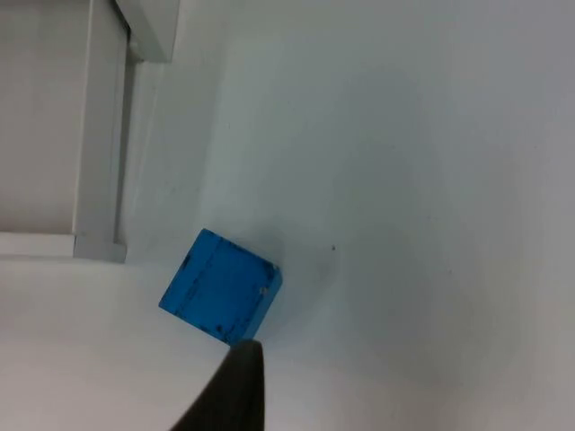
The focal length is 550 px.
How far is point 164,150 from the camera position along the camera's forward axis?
368 millimetres

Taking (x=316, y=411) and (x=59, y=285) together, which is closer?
(x=316, y=411)

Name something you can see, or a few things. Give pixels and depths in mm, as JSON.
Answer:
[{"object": "blue block", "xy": [220, 285], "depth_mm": 293}]

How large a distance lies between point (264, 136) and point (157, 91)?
0.269 feet

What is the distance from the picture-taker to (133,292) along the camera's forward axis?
345mm

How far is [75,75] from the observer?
0.383m

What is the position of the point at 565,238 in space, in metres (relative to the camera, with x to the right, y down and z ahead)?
(0.170, 0.004, 0.338)

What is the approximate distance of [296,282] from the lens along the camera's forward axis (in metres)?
0.341

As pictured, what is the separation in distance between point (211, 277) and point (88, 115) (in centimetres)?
11.1

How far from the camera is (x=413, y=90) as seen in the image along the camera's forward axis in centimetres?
36.8

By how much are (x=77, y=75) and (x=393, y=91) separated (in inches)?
8.56

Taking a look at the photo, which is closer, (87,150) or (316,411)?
(87,150)

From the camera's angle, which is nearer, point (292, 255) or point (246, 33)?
point (292, 255)

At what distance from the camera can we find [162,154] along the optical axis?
14.44 inches

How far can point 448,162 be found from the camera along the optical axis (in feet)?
1.162

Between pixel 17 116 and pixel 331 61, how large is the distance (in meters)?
0.219

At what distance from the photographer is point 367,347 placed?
328 mm

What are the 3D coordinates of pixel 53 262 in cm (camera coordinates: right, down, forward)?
(-14.9, 2.0, 35.2)
